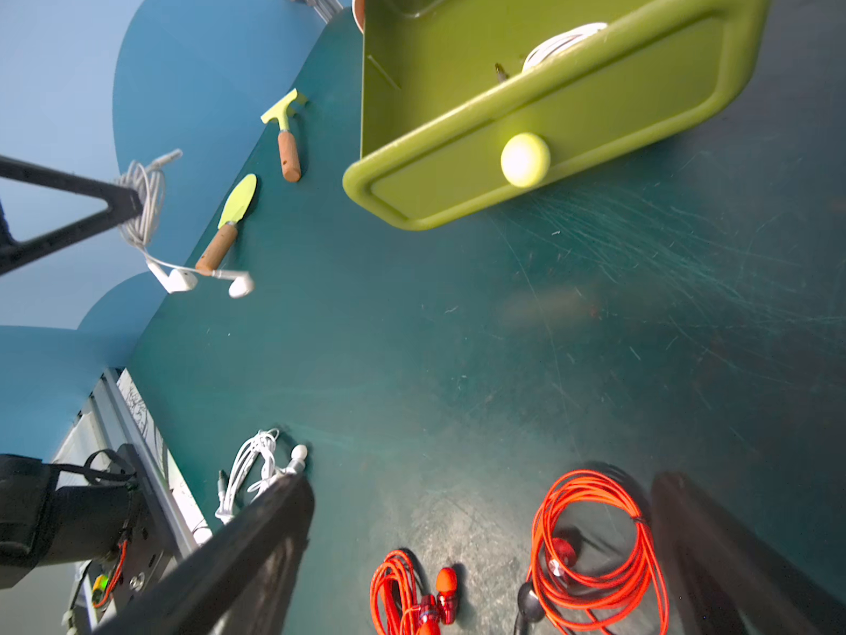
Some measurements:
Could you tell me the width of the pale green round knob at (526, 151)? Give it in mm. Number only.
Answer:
24
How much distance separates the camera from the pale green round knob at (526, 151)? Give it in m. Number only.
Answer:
0.174
